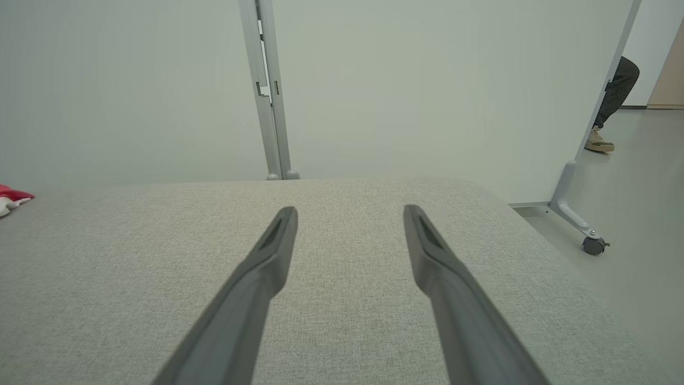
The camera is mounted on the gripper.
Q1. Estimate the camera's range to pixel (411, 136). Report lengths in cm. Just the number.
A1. 75.3

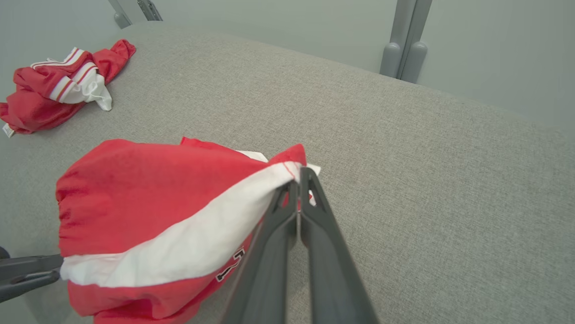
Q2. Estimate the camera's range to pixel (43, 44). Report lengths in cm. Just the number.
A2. 72.1

